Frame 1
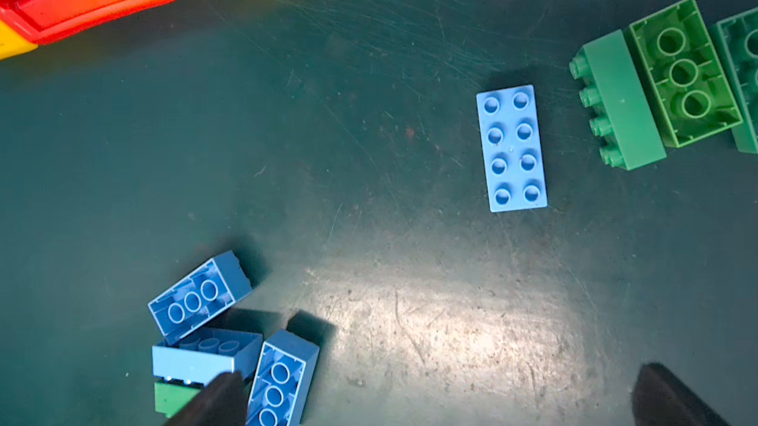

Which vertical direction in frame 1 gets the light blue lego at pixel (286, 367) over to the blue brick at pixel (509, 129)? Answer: Up.
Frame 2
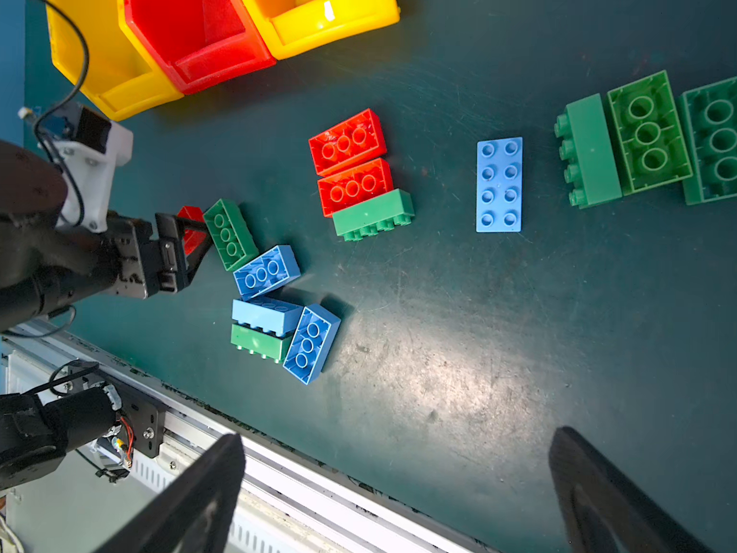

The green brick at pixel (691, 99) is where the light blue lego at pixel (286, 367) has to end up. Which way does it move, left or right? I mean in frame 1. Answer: Right.
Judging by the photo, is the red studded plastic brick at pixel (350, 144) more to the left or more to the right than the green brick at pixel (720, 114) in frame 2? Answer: Left.
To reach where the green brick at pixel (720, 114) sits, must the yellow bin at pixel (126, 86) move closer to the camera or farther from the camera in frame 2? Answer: Closer.
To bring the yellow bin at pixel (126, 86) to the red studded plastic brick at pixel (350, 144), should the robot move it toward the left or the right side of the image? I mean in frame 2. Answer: Right.
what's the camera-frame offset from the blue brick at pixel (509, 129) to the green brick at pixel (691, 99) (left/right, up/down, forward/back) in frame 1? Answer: 9.0 centimeters right, 1.3 centimeters up, 1.7 centimeters back.
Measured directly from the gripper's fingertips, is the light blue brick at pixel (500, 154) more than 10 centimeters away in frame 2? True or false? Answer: True.
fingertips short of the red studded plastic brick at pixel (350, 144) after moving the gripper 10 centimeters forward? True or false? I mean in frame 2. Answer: True.
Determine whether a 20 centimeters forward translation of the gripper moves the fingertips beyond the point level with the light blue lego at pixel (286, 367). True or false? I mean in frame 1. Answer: True.
